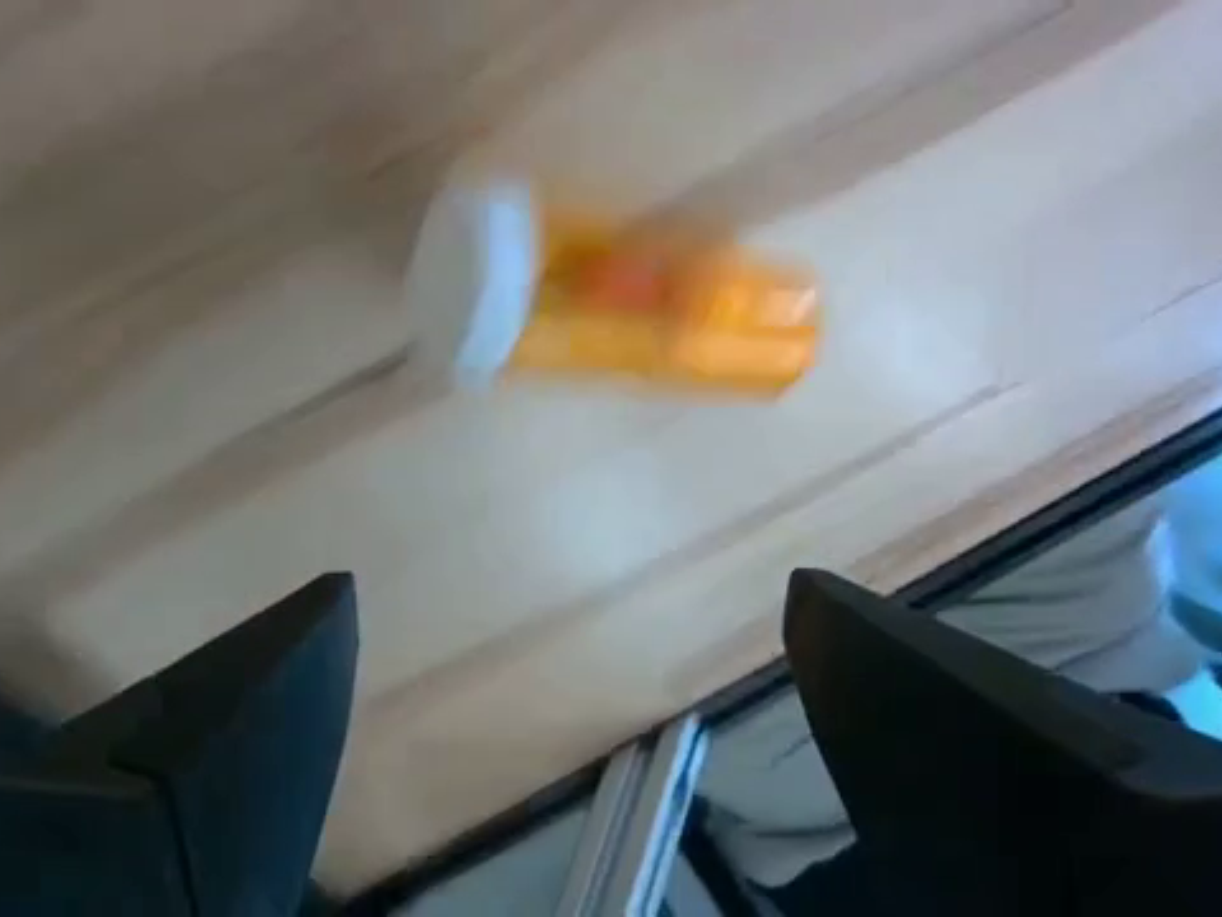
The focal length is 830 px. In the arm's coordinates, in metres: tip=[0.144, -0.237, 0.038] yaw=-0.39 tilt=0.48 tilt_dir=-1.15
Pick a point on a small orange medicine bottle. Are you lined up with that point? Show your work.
Small orange medicine bottle: at (548, 294)
Going straight down, the gripper lands at: (468, 431)
Offset right in the image ≈ 0.008 m
Offset up in the image ≈ 0.029 m
Image right, in the arm's axes = (cos(yaw), sin(yaw)) = (cos(-0.39), sin(-0.39)) = (0.925, -0.380)
Image up, in the arm's axes = (-sin(yaw), cos(yaw)) = (0.380, 0.925)
Move = offset right × image right + offset up × image up = 0.008 × (0.925, -0.380) + 0.029 × (0.380, 0.925) = (0.018, 0.024) m
Target = tip + move = (0.144, -0.237) + (0.018, 0.024) = (0.162, -0.213) m
Distance to move = √(0.018² + 0.024²) = 0.030 m
Lined up (within 0.02 m)? 0.030 ≥ 0.02, so no
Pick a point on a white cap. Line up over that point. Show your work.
White cap: at (474, 263)
Going straight down, the gripper lands at: (468, 431)
Offset right in the image ≈ -0.001 m
Offset up in the image ≈ 0.034 m
Image right, in the arm's axes = (cos(yaw), sin(yaw)) = (cos(-0.39), sin(-0.39)) = (0.925, -0.380)
Image up, in the arm's axes = (-sin(yaw), cos(yaw)) = (0.380, 0.925)
Move = offset right × image right + offset up × image up = -0.001 × (0.925, -0.380) + 0.034 × (0.380, 0.925) = (0.012, 0.032) m
Target = tip + move = (0.144, -0.237) + (0.012, 0.032) = (0.156, -0.205) m
Distance to move = √(0.012² + 0.032²) = 0.034 m
Lined up before moving (within 0.02 m)? 0.034 ≥ 0.02, so no
